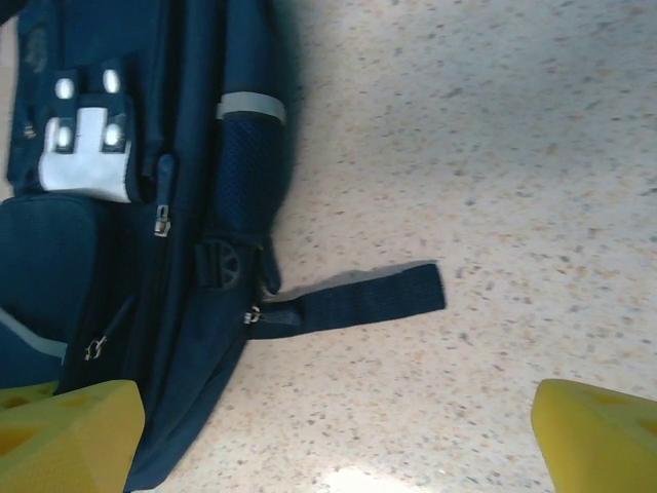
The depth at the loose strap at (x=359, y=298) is twenty-three centimetres.
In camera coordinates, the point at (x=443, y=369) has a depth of twenty-one centimetres.
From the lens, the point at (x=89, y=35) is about twenty-nine centimetres away.
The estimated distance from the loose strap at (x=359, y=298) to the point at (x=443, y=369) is six centimetres.
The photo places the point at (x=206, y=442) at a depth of thirty centimetres.
